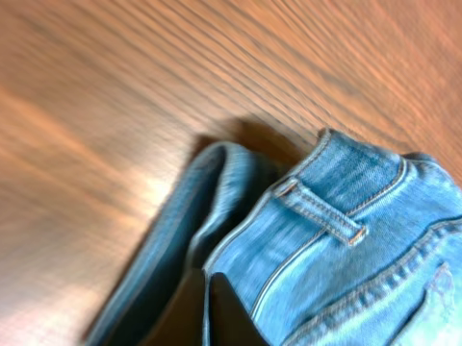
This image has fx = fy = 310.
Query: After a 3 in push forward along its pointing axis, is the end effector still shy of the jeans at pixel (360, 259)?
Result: No.
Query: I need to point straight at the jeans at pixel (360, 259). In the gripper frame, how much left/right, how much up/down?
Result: Right by 3.1 in; down by 1.5 in.
